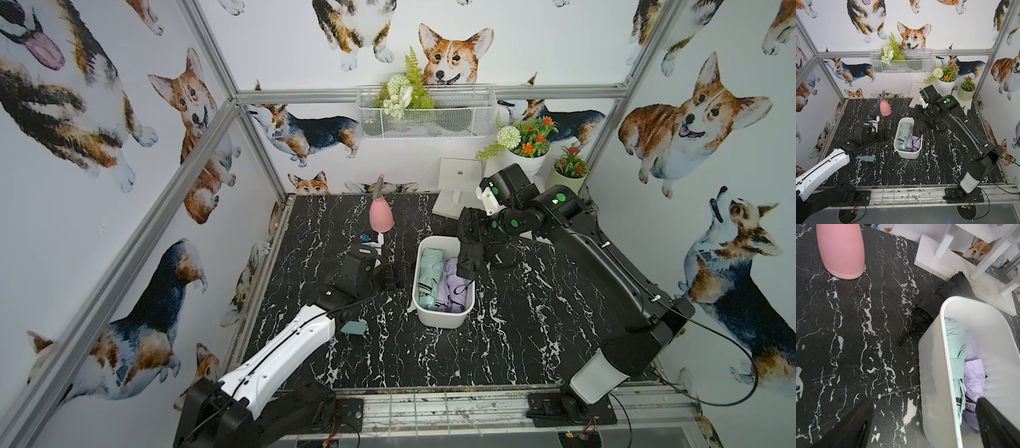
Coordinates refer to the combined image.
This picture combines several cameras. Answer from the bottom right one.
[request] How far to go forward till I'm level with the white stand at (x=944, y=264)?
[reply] ~42.5 cm.
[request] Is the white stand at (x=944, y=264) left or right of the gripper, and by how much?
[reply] 6.5 cm right.
